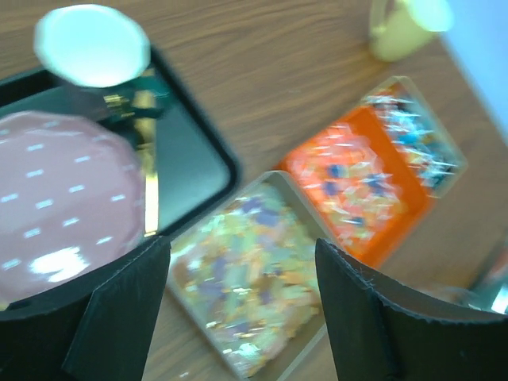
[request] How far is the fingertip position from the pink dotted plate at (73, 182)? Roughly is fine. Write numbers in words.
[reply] twenty-seven centimetres
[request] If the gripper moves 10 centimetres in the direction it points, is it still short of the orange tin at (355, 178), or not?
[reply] yep
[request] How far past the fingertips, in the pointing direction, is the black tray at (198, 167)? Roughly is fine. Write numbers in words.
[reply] twenty-one centimetres
